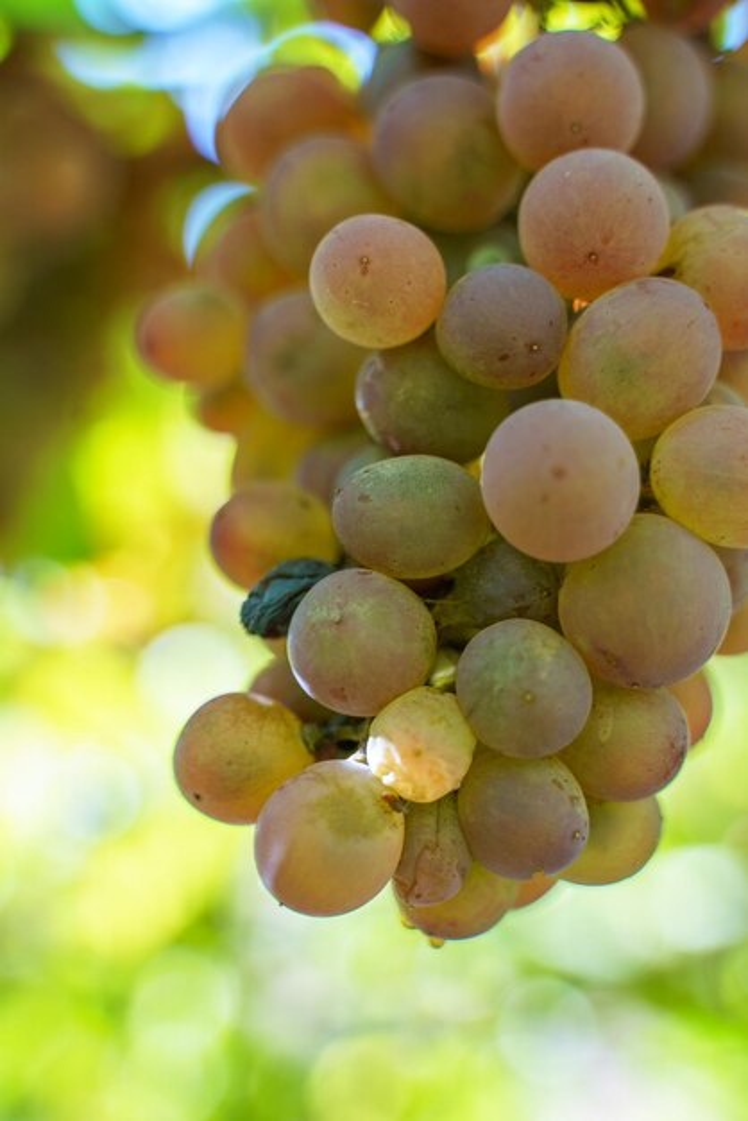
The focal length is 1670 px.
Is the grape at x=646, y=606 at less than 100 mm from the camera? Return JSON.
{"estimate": false}

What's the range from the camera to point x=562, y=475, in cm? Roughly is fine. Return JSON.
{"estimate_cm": 15}

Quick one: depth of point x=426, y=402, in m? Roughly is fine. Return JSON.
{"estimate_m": 0.18}

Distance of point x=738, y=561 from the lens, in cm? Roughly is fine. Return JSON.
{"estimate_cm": 17}

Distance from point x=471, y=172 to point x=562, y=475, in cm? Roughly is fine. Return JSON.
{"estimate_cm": 6}

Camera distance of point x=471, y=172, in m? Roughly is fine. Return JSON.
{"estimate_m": 0.20}

